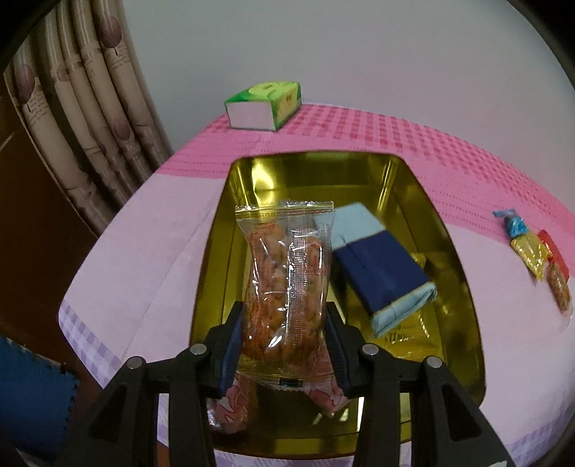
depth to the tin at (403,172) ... 0.19 meters
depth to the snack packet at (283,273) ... 0.11 meters
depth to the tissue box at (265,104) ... 0.30 meters
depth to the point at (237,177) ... 0.21 meters
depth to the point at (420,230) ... 0.17 meters
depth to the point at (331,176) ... 0.23 meters
